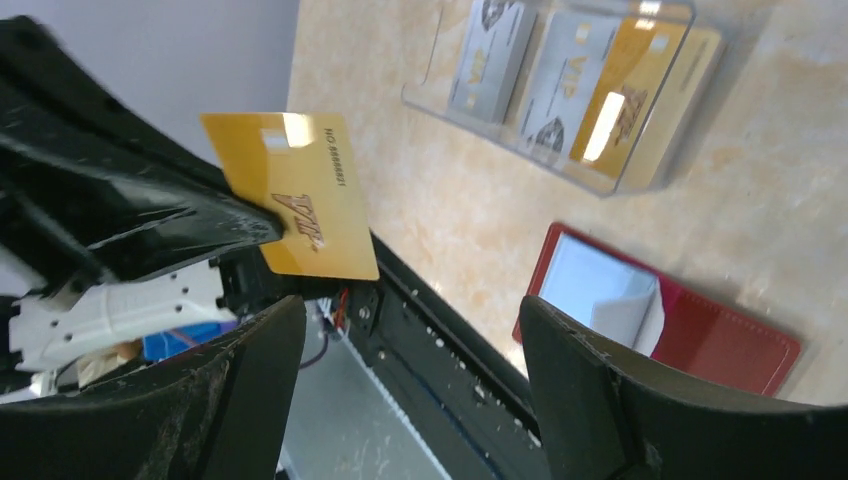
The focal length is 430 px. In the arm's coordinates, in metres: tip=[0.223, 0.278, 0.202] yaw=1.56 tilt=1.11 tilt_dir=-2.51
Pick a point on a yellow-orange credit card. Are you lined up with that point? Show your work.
Yellow-orange credit card: pixel (284, 150)
Going straight down, the gripper lands at: (649, 264)
Error right in the picture ≈ -0.041 m
Error up in the picture ≈ 0.053 m
Picture right, in the arm's axes = (cos(yaw), sin(yaw)) = (cos(1.56), sin(1.56)) = (0.011, 1.000)
Picture up, in the arm's axes = (-sin(yaw), cos(yaw)) = (-1.000, 0.011)
Move = error right * picture right + error up * picture up = -0.041 * (0.011, 1.000) + 0.053 * (-1.000, 0.011) = (-0.053, -0.040) m
Goal = tip + move = (0.223, 0.278) + (-0.053, -0.040) = (0.170, 0.238) m
Length of the move = sqrt((-0.053)^2 + (-0.040)^2) = 0.066 m
Lined up (within 0.02 m)? 0.066 >= 0.02, so no
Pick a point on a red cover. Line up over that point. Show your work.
Red cover: pixel (719, 345)
Going straight down, the gripper lands at: (649, 264)
Error right in the picture ≈ 0.041 m
Error up in the picture ≈ -0.042 m
Picture right, in the arm's axes = (cos(yaw), sin(yaw)) = (cos(1.56), sin(1.56)) = (0.011, 1.000)
Picture up, in the arm's axes = (-sin(yaw), cos(yaw)) = (-1.000, 0.011)
Move = error right * picture right + error up * picture up = 0.041 * (0.011, 1.000) + (-0.042) * (-1.000, 0.011) = (0.042, 0.041) m
Goal = tip + move = (0.223, 0.278) + (0.042, 0.041) = (0.265, 0.319) m
Length of the move = sqrt(0.042^2 + 0.041^2) = 0.059 m
Lined up to begin with (within 0.02 m)? 0.059 >= 0.02, so no
